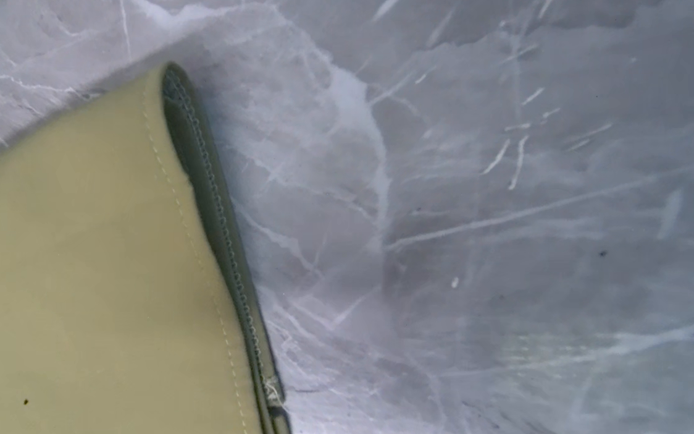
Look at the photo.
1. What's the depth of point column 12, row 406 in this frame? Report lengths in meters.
0.14 meters
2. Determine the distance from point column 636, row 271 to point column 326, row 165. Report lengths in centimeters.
8 centimeters
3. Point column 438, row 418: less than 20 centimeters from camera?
yes
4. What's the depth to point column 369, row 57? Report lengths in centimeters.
13 centimeters
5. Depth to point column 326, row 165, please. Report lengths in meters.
0.13 meters
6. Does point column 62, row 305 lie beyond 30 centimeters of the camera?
no
